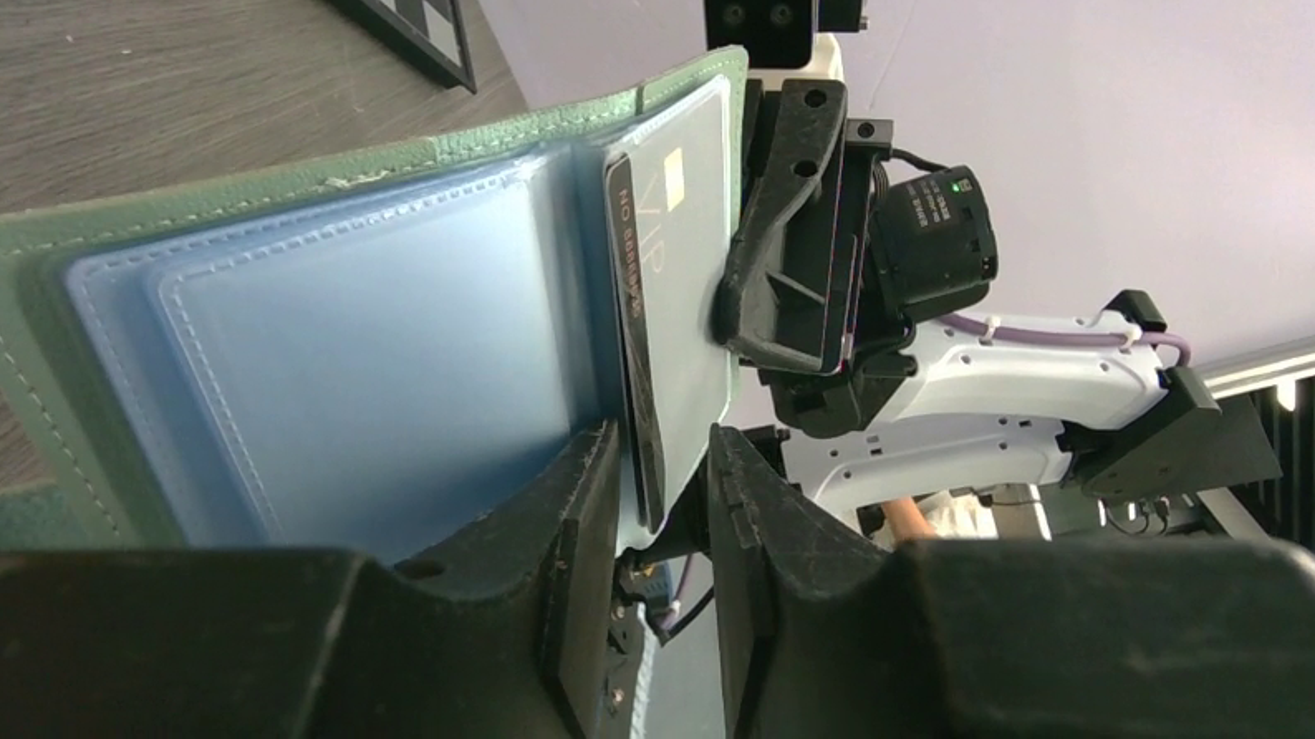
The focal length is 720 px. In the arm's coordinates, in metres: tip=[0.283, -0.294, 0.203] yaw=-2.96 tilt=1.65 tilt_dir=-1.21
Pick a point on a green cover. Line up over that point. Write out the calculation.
Green cover: pixel (30, 342)
Where the gripper would land: (654, 432)
Gap right in the picture: about -0.083 m
Gap up in the picture: about -0.047 m (as if seen from straight overhead; perspective puts the point's pixel above the landing spot)
Picture right, in the arm's axes = (cos(yaw), sin(yaw)) = (cos(-2.96), sin(-2.96)) = (-0.984, -0.181)
Picture up, in the arm's axes = (-sin(yaw), cos(yaw)) = (0.181, -0.984)
Move = gap right * picture right + gap up * picture up = -0.083 * (-0.984, -0.181) + (-0.047) * (0.181, -0.984) = (0.073, 0.061) m
Goal = tip + move = (0.283, -0.294) + (0.073, 0.061) = (0.356, -0.233) m
Distance to move = sqrt(0.073^2 + 0.061^2) = 0.095 m
Already lined up (within 0.02 m)? 0.095 >= 0.02, so no
